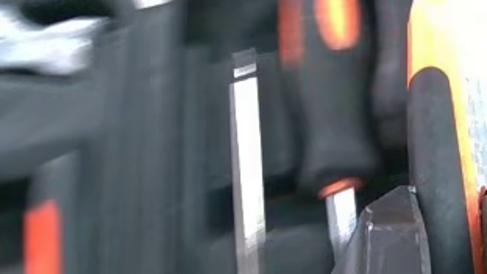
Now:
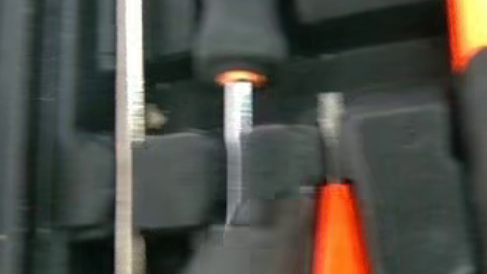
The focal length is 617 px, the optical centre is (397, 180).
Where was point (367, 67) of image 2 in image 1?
hidden
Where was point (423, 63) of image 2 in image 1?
hidden
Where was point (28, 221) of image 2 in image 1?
out of view
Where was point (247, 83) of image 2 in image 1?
[347, 191]
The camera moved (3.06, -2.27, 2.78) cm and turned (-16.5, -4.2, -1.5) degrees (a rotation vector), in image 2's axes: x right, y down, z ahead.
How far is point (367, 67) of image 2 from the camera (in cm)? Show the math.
Same point in image 1: hidden, so can't triangulate
Depth by eye ≈ 13.1 cm
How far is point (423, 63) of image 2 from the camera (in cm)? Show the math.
Same point in image 1: hidden, so can't triangulate
Depth by eye ≈ 13.0 cm
